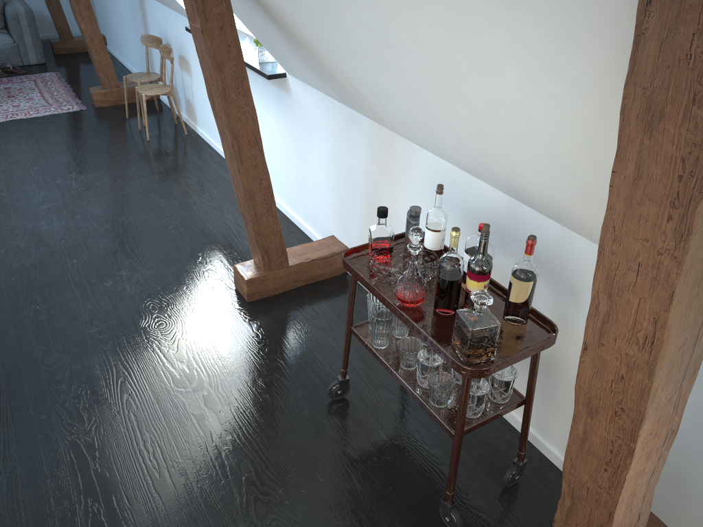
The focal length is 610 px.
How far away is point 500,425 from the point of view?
2.53 meters

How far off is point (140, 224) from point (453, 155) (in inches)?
93.3

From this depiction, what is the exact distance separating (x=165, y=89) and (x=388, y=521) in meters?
4.09

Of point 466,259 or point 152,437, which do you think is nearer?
point 466,259

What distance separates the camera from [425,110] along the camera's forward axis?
6.79 feet

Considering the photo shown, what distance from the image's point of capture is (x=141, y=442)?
2417 millimetres

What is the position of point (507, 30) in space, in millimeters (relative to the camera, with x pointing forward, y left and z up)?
(1202, -308, 460)

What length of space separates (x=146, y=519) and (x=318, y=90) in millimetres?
2169

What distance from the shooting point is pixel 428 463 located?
92.9 inches

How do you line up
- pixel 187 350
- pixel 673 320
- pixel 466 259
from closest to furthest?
1. pixel 673 320
2. pixel 466 259
3. pixel 187 350

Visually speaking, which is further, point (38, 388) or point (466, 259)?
point (38, 388)

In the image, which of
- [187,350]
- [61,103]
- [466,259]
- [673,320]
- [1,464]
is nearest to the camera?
[673,320]

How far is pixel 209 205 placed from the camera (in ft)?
13.6

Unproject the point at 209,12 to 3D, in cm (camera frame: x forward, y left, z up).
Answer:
(242, 57, 100)

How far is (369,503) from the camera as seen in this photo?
7.23 feet

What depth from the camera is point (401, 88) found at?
2074 mm

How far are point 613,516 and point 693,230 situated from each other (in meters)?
0.76

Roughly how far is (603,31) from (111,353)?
8.37 feet

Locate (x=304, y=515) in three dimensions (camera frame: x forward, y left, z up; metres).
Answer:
(2.16, 0.17, -0.89)

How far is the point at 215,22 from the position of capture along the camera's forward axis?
245 centimetres

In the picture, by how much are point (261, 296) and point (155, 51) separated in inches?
142

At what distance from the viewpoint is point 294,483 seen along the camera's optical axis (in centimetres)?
227

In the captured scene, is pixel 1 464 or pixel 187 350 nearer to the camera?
pixel 1 464
